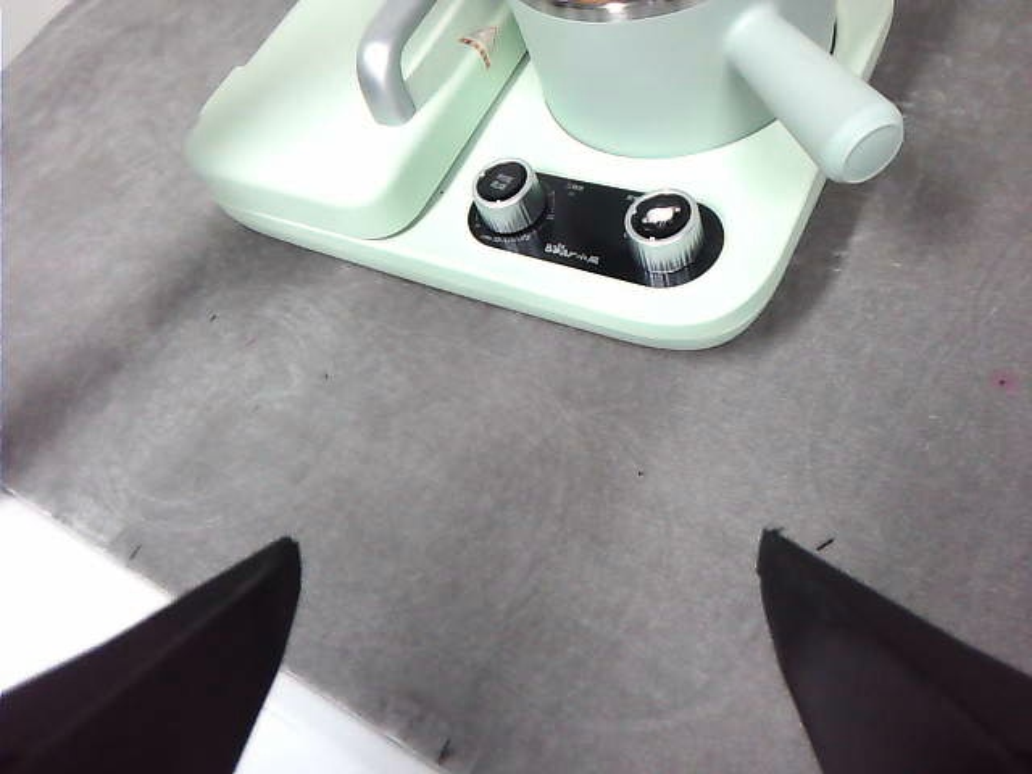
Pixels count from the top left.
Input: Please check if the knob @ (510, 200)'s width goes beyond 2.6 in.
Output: No.
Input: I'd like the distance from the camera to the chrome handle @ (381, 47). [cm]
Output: 36.0 cm.
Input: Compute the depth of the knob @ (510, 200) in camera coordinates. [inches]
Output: 14.0 in.
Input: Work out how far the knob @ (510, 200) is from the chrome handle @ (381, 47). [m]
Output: 0.100 m.
